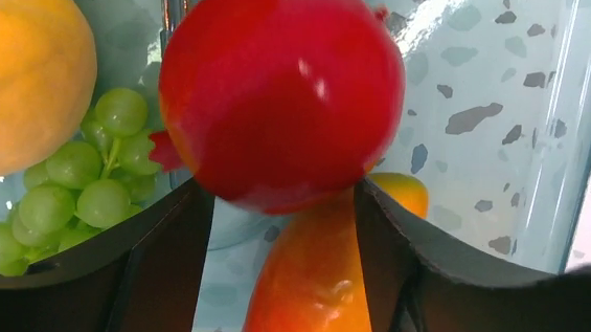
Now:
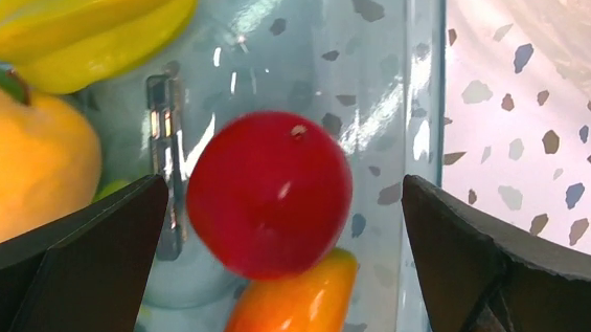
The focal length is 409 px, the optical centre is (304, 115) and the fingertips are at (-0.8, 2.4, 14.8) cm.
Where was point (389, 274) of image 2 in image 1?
[457, 219]
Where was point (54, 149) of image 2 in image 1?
[26, 33]
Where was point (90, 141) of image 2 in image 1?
[79, 31]
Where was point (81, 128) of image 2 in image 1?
[65, 10]
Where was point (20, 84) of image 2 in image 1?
out of view
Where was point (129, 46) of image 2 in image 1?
out of view
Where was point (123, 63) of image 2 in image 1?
out of view
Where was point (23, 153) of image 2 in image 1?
out of view
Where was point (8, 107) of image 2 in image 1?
out of view
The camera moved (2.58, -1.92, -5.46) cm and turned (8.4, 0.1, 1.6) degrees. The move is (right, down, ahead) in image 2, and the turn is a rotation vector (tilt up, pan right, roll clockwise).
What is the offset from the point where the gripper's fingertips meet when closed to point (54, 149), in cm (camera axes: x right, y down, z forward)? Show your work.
Same point in image 1: (26, 33)
Lens distortion: small
Without the rotation = (26, 33) rotated by (-8.4, -0.1, -1.6) degrees = (28, 102)
Shift in y = 102 - 149 = -47 px
Pixels from centre = 102 - 115 = -13 px
Depth = (focal length × move down - pixels from centre × move ahead) / shift = (409 × (-1.92) - (-13) × (-5.46)) / (-47) = (-785.28 - 70.98) / (-47) = -856.26 / (-47) = 18.2 cm
Right of the camera ≈ -11.3 cm
Down from the camera ≈ 1.5 cm
From the fingertips = (right, down, depth) - fingertips = (-11.3, 1.5, 18.2) - (-0.8, 2.4, 14.8) = (-10.5, -0.9, 3.4) cm
Between the fingers? no
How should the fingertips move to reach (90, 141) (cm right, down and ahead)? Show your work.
Same point in image 1: (79, 31)
Lens distortion: small
Without the rotation = (79, 31) rotated by (-8.4, -0.1, -1.6) degrees = (81, 98)
Shift in y = 98 - 141 = -43 px
Pixels from centre = 98 - 115 = -17 px
Depth = (focal length × move down - pixels from centre × move ahead) / shift = (409 × (-1.92) - (-17) × (-5.46)) / (-43) = (-785.28 - 92.82) / (-43) = -878.1 / (-43) = 20.4 cm
Right of the camera = (x - centre x) × depth / focal length = (90 - 304) × 20.4 / 409 = -10.7 cm
Down from the camera = (y - centre y) × depth / focal length = (141 - 115) × 20.4 / 409 = 1.3 cm
From the fingertips = (right, down, depth) - fingertips = (-10.7, 1.3, 20.4) - (-0.8, 2.4, 14.8) = (-9.9, -1.1, 5.6) cm
Between the fingers? no
